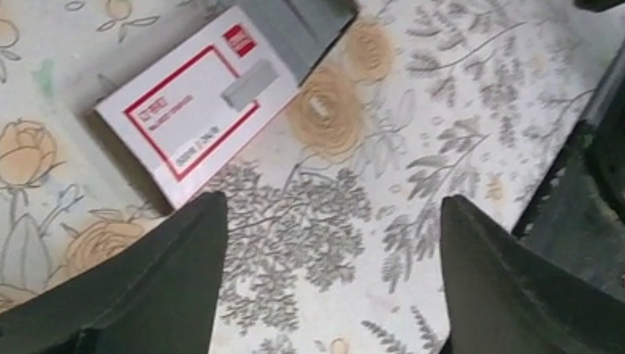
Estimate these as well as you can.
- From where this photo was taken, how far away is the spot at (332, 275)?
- 0.254 m
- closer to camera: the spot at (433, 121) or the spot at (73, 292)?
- The spot at (73, 292)
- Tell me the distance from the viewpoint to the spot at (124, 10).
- 0.220 m
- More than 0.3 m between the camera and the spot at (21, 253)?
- No
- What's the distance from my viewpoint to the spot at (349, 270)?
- 0.260 m
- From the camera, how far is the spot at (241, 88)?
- 0.229 m
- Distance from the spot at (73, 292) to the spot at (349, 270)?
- 0.175 m
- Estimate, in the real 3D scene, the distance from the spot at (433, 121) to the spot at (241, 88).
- 0.115 m
